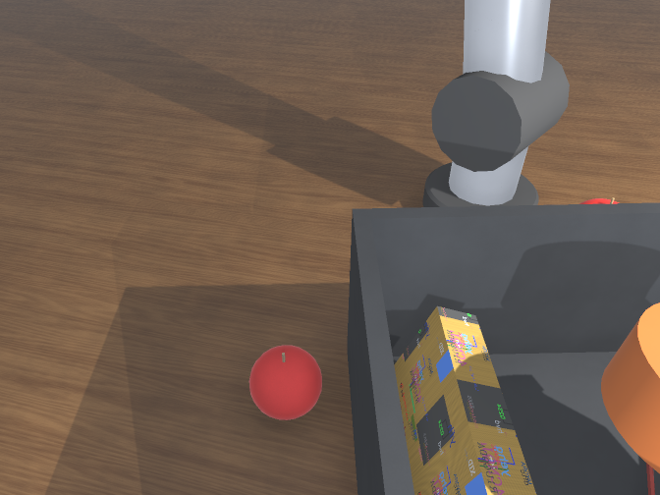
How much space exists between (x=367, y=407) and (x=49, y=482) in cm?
28.0

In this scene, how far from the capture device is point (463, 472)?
1.060 ft

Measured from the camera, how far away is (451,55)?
111.4cm

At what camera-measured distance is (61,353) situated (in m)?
0.491

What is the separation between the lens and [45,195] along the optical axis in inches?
27.52

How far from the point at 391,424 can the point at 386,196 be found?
1.567 ft

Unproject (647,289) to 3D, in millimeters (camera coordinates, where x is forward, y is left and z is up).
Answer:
(436, -272, -36)

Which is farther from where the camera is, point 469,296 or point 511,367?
point 511,367

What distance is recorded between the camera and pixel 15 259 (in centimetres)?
59.6

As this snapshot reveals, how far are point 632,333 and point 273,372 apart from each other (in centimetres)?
25.4

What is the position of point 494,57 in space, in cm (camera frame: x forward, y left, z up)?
(51.7, -16.8, 19.4)

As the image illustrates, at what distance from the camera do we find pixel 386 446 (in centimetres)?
24.0

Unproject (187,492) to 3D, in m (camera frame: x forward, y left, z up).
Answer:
(0.389, 0.111, -0.191)

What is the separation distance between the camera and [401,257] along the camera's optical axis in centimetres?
40.4

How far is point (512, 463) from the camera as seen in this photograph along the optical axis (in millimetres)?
319

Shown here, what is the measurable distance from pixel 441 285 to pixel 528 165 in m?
0.422

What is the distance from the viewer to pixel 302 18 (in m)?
1.331

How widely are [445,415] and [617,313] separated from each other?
20.9cm

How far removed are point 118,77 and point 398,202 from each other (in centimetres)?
69.5
